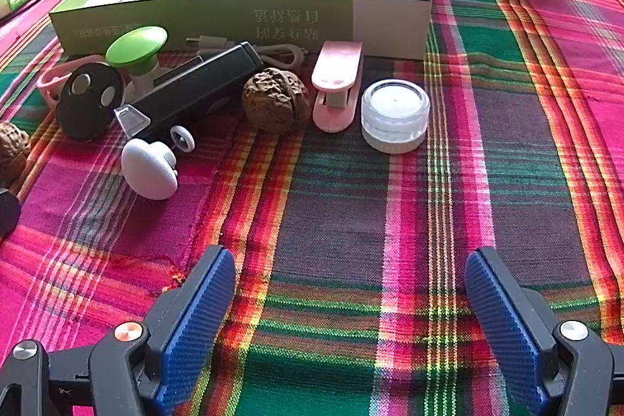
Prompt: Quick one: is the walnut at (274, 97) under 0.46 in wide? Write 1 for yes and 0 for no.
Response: 0

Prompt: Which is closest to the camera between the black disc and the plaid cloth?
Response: The plaid cloth

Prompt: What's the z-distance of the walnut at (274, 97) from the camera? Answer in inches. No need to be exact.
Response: Around 6 in

